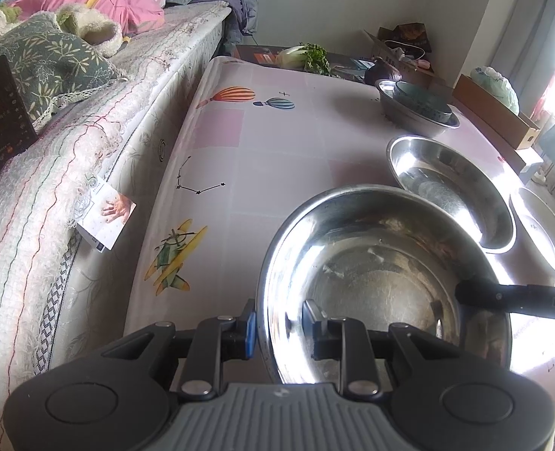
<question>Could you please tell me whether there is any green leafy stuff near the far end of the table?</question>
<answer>Yes, there is some green leafy stuff near the far end.</answer>
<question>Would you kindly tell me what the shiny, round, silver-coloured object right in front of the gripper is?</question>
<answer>A metal bowl</answer>
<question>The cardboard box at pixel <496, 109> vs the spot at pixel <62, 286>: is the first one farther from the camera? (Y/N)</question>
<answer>Y.</answer>
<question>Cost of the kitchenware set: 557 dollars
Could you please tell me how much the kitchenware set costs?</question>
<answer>557 dollars</answer>
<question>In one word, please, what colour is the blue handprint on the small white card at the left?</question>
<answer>Red</answer>
